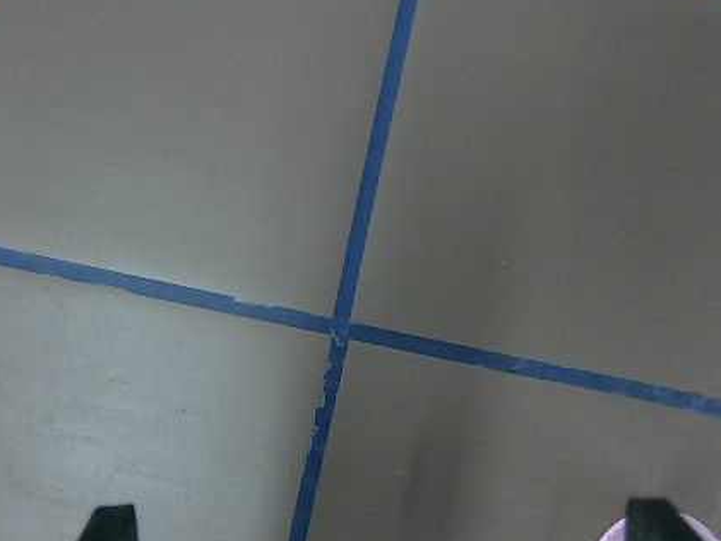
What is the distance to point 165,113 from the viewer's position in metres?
0.45

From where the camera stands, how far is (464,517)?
0.47m

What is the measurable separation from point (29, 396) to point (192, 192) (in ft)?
0.49

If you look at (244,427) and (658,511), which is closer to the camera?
(658,511)

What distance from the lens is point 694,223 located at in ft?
1.55

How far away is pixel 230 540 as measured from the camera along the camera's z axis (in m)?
0.46

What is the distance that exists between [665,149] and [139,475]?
0.36 m

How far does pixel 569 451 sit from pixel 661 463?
0.179ft

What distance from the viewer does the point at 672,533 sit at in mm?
134

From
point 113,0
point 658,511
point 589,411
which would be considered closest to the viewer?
point 658,511

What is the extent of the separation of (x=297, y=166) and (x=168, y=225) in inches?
3.18

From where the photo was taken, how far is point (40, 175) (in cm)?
44.1

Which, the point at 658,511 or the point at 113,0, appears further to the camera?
the point at 113,0

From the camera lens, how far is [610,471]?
1.562ft

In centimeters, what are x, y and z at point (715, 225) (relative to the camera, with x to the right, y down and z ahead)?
(20.5, -2.7, 47.3)

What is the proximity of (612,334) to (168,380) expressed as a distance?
0.845 feet

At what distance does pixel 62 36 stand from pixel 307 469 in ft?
0.94

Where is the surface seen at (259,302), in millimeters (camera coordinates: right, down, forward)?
(-58, 18, 455)

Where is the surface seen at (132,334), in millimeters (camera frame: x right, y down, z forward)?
(-130, 37, 450)

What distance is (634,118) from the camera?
466 mm

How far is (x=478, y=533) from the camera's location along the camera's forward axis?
1.549 feet

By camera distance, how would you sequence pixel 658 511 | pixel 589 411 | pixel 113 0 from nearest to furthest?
1. pixel 658 511
2. pixel 113 0
3. pixel 589 411
